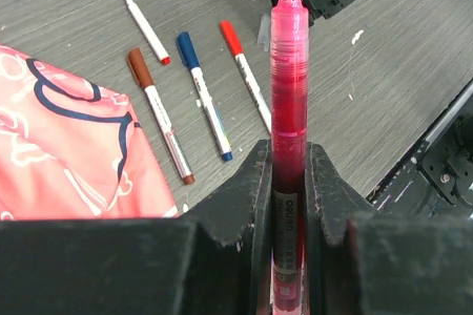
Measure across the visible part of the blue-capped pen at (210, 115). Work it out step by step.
Real span ~ 13.9 cm
Edge pixels: (180, 34), (227, 160)
Apparent span = sqrt((227 - 180)**2 + (160 - 34)**2) = 134 px
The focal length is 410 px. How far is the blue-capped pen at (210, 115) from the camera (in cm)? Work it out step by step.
Depth = focal length * real span / apparent span = 410 * 13.9 / 134 = 42.5 cm
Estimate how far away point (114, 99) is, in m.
0.36
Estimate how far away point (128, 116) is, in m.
0.35
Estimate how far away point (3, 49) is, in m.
0.34
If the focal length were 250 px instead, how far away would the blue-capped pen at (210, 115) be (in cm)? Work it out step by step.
Depth = focal length * real span / apparent span = 250 * 13.9 / 134 = 25.9 cm
